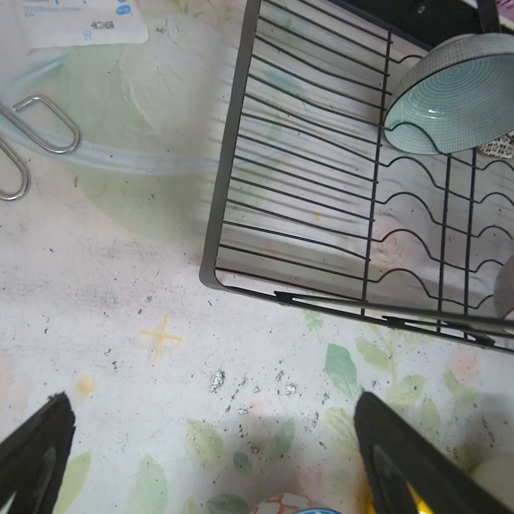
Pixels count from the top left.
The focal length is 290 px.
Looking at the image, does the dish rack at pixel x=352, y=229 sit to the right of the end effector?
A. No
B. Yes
B
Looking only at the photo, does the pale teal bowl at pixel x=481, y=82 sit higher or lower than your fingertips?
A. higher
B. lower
A
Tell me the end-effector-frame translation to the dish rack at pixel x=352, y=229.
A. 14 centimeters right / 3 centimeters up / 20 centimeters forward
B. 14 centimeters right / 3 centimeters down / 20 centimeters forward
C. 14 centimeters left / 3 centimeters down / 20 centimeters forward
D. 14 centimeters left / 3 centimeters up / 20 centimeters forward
B
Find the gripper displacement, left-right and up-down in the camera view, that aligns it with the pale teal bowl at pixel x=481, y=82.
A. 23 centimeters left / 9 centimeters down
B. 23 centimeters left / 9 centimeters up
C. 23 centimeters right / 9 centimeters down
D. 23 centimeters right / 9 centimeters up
D
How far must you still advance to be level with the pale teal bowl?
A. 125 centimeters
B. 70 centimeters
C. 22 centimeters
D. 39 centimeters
C
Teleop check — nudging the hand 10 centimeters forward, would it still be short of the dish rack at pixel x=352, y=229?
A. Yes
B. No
A
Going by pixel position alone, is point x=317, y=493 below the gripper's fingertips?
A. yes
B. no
A
